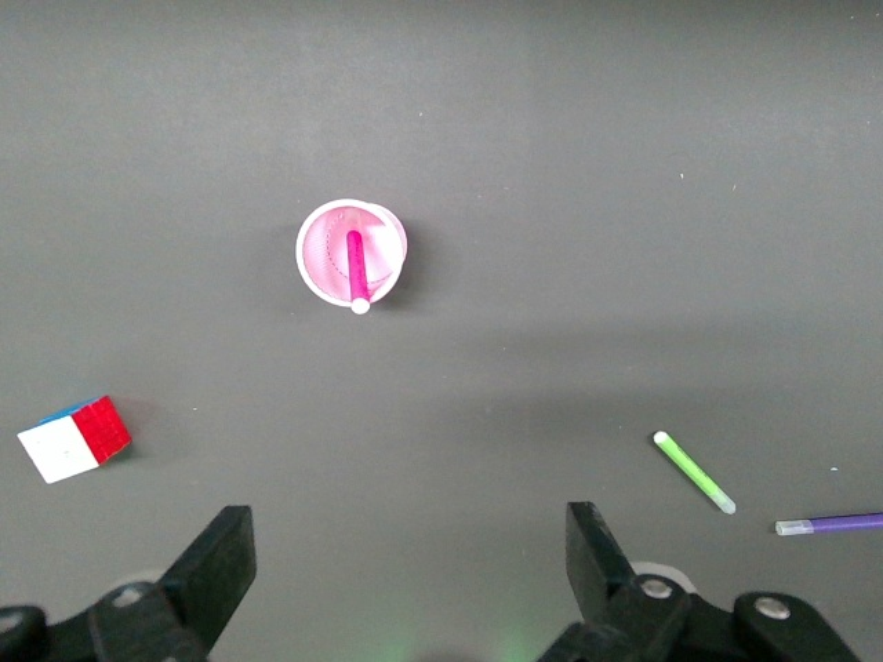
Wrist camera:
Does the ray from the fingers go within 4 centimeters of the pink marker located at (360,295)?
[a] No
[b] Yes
[a] No
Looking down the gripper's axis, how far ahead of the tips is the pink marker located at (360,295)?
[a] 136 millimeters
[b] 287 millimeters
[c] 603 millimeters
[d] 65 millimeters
[b] 287 millimeters
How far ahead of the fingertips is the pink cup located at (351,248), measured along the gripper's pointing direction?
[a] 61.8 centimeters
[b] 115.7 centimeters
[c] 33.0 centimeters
[c] 33.0 centimeters
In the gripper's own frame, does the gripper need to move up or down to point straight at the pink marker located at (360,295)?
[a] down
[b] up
[b] up
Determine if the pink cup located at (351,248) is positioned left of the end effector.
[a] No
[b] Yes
[b] Yes
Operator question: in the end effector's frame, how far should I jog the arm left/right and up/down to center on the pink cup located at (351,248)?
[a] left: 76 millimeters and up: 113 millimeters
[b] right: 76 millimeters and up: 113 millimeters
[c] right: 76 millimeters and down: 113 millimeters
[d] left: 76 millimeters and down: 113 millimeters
[a] left: 76 millimeters and up: 113 millimeters
